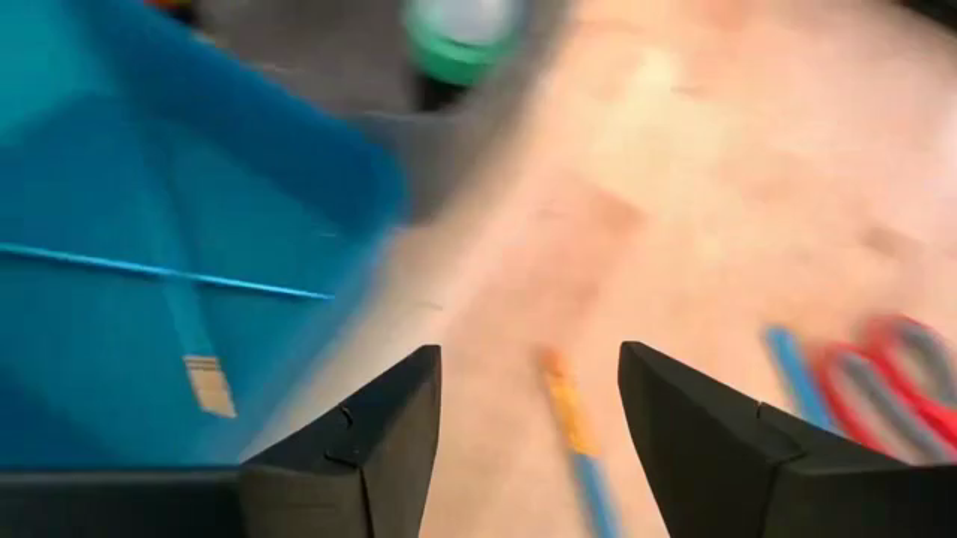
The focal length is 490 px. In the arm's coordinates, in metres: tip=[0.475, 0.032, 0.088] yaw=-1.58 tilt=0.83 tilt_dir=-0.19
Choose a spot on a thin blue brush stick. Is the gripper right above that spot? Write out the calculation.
Thin blue brush stick: at (782, 342)
Going straight down, the gripper lands at: (465, 422)
Error right in the picture ≈ 0.146 m
Error up in the picture ≈ 0.038 m
Picture right, in the arm's axes = (cos(yaw), sin(yaw)) = (cos(-1.58), sin(-1.58)) = (-0.009, -1.000)
Picture up, in the arm's axes = (-sin(yaw), cos(yaw)) = (1.000, -0.009)
Move = error right × picture right + error up × picture up = 0.146 × (-0.009, -1.000) + 0.038 × (1.000, -0.009) = (0.037, -0.146) m
Goal = tip + move = (0.475, 0.032) + (0.037, -0.146) = (0.512, -0.114) m
Distance to move = √(0.037² + (-0.146)²) = 0.151 m
Lined up (within 0.02 m)? 0.151 ≥ 0.02, so no
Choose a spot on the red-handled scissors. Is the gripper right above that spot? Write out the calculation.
Red-handled scissors: at (918, 413)
Going straight down, the gripper lands at: (465, 422)
Error right in the picture ≈ 0.201 m
Error up in the picture ≈ 0.008 m
Picture right, in the arm's axes = (cos(yaw), sin(yaw)) = (cos(-1.58), sin(-1.58)) = (-0.009, -1.000)
Picture up, in the arm's axes = (-sin(yaw), cos(yaw)) = (1.000, -0.009)
Move = error right × picture right + error up × picture up = 0.201 × (-0.009, -1.000) + 0.008 × (1.000, -0.009) = (0.006, -0.201) m
Goal = tip + move = (0.475, 0.032) + (0.006, -0.201) = (0.481, -0.169) m
Distance to move = √(0.006² + (-0.201)²) = 0.201 m
Lined up (within 0.02 m)? 0.201 ≥ 0.02, so no
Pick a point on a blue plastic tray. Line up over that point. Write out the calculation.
Blue plastic tray: at (201, 202)
Going straight down, the gripper lands at: (465, 422)
Error right in the picture ≈ -0.115 m
Error up in the picture ≈ 0.085 m
Picture right, in the arm's axes = (cos(yaw), sin(yaw)) = (cos(-1.58), sin(-1.58)) = (-0.009, -1.000)
Picture up, in the arm's axes = (-sin(yaw), cos(yaw)) = (1.000, -0.009)
Move = error right × picture right + error up × picture up = -0.115 × (-0.009, -1.000) + 0.085 × (1.000, -0.009) = (0.086, 0.114) m
Goal = tip + move = (0.475, 0.032) + (0.086, 0.114) = (0.561, 0.146) m
Distance to move = √(0.086² + 0.114²) = 0.143 m
Lined up to begin with (within 0.02 m)? 0.143 ≥ 0.02, so no
